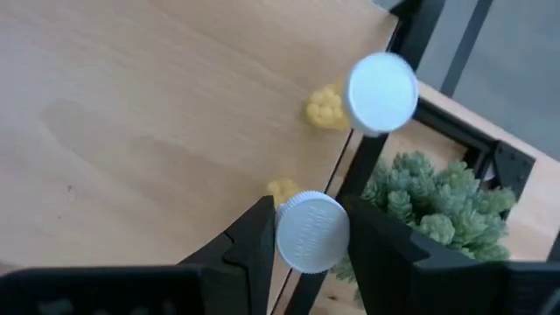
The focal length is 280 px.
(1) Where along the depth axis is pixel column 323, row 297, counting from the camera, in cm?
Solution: Approximately 32.7 centimeters.
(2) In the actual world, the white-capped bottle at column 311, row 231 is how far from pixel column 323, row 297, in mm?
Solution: Roughly 273 millimeters.
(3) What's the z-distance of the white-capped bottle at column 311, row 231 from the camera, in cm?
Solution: 9.3 centimeters or so.
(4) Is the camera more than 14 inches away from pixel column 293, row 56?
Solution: No
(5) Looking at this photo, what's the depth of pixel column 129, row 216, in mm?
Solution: Its depth is about 137 millimeters.
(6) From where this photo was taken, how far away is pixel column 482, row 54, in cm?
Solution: The depth is 131.4 centimeters.
